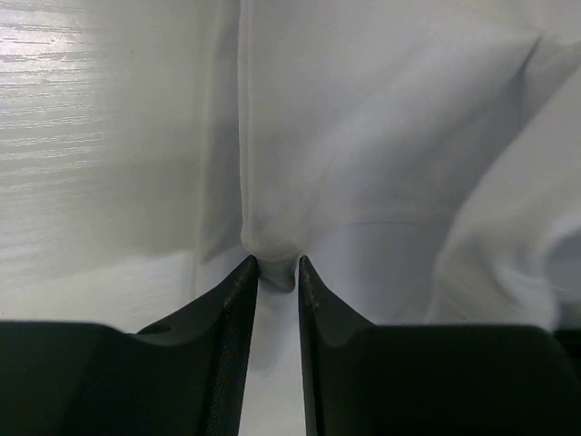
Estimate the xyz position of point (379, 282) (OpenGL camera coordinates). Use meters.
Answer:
(0.051, -0.036, -0.206)

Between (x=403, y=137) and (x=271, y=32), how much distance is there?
0.079m

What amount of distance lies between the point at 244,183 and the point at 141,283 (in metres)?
0.063

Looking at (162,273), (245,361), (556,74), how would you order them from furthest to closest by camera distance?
1. (556,74)
2. (162,273)
3. (245,361)

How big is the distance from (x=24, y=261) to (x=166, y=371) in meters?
0.119

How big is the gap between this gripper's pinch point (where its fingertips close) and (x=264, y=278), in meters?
0.032

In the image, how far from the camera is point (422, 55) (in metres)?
0.158

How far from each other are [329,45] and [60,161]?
11.0 centimetres

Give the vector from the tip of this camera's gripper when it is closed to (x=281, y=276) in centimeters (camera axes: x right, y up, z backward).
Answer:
(0.2, -1.1, -3.0)

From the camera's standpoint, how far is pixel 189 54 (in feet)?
0.415

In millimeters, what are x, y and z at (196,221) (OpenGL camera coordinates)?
(-40, 0, -153)

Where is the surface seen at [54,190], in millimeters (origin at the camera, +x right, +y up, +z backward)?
(-85, 11, -128)

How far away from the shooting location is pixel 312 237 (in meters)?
0.175

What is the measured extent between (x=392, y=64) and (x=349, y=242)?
87mm

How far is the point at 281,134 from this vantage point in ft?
0.497

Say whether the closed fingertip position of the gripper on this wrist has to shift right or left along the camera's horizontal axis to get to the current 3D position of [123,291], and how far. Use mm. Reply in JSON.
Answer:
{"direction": "left", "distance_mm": 66}

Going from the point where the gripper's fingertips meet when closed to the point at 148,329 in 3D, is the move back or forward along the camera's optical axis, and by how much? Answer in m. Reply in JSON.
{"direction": "back", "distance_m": 0.075}

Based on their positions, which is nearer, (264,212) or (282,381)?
(264,212)

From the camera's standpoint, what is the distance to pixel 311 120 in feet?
0.503

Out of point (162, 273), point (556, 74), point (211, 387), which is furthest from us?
point (556, 74)

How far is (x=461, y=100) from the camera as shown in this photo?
175mm

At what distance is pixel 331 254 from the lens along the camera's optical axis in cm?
18.5

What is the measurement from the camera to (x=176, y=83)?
0.129 metres

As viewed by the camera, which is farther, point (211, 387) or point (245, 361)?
point (245, 361)

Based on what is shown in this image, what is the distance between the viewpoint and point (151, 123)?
13.1cm

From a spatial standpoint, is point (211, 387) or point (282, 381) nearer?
point (211, 387)

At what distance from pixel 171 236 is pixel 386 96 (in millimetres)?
114
